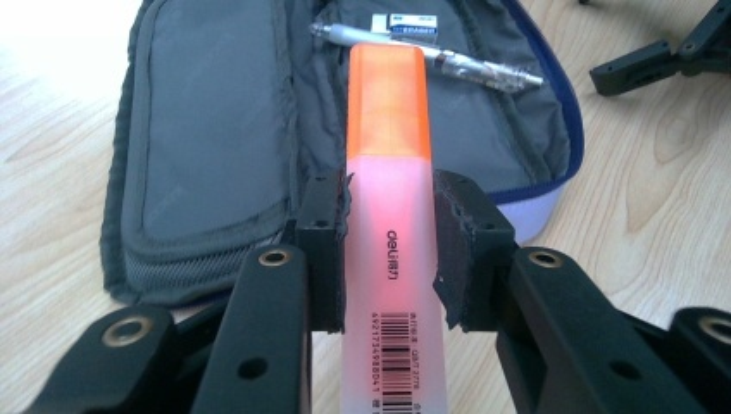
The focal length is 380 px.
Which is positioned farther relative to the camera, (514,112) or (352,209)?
(514,112)

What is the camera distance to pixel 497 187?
0.649ft

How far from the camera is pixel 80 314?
17.2cm

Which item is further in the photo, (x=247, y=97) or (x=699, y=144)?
(x=699, y=144)

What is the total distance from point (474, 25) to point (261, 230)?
194 mm

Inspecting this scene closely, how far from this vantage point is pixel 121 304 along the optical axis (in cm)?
17.4

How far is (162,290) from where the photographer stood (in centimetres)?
16.3

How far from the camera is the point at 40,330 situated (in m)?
0.168

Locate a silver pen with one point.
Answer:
[431, 54]

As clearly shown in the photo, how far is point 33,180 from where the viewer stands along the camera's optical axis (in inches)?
7.92

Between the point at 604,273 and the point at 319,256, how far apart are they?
178mm

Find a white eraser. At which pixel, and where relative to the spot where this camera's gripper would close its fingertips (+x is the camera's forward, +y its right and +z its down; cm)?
(406, 23), offset (13.0, 1.6, -12.1)

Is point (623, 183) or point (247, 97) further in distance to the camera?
point (623, 183)

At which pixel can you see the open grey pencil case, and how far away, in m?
(214, 130), 0.190 m

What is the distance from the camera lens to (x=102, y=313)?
0.173m

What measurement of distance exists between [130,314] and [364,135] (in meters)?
0.064

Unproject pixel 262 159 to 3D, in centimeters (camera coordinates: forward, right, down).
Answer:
(17.8, -4.9, -2.3)

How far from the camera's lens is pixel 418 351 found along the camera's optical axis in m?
0.081

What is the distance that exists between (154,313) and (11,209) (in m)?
0.201

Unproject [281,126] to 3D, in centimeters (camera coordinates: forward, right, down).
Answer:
(18.2, -4.1, -3.9)

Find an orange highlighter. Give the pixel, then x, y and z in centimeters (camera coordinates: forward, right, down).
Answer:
(390, 214), at (9.2, 0.6, 0.2)
